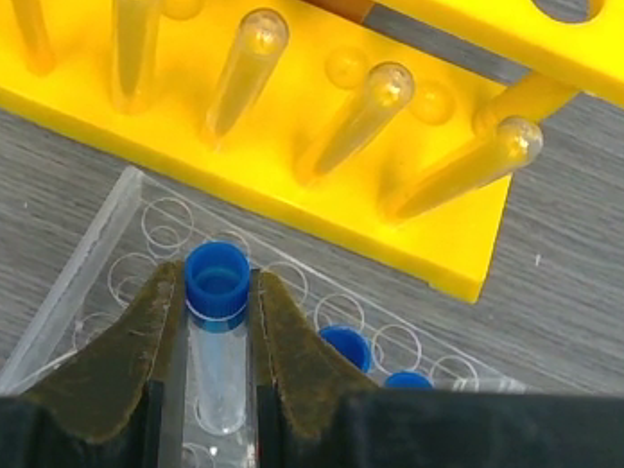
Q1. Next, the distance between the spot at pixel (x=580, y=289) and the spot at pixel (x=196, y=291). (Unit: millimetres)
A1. ~175 millimetres.

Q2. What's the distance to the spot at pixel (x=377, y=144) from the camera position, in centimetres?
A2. ~24.0 centimetres.

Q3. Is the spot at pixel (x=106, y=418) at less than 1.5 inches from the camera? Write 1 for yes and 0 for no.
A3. 0

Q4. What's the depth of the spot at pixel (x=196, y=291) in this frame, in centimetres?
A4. ~13.7 centimetres.

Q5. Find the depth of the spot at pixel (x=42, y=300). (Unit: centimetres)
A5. ~21.5 centimetres.

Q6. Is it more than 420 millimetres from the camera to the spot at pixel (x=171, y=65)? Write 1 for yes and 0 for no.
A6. 0

